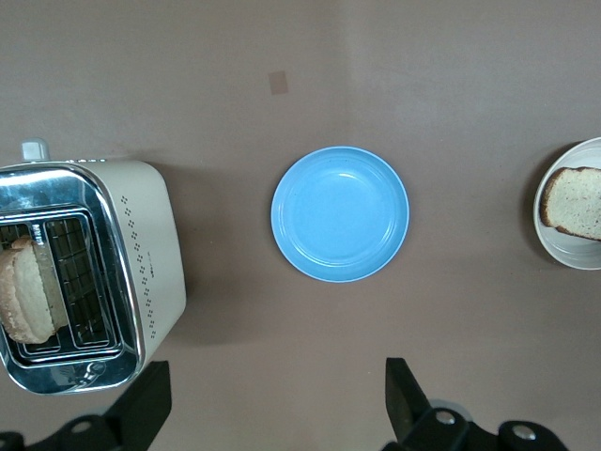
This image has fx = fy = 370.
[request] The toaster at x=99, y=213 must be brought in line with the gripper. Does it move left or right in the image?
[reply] right
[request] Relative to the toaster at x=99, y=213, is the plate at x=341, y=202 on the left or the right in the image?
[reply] right
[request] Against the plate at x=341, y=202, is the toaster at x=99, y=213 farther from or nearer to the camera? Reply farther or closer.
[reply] closer
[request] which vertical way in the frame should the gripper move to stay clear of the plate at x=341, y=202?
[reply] down
